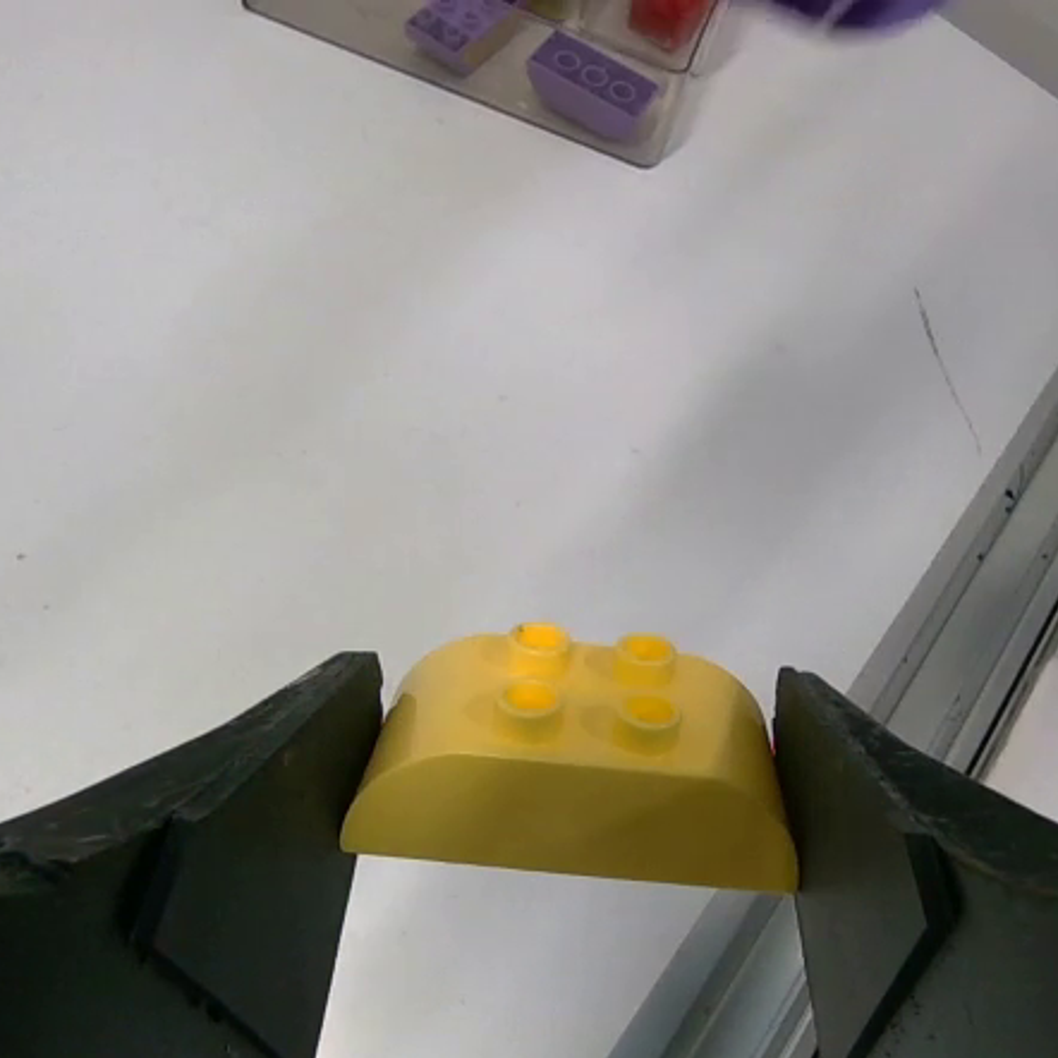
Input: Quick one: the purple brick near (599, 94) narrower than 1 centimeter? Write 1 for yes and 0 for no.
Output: 0
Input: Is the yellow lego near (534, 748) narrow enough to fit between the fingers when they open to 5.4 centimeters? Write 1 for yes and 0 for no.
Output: 1
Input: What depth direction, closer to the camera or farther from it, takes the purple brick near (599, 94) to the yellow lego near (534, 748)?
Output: closer
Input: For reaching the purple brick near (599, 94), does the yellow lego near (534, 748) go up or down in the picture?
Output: up
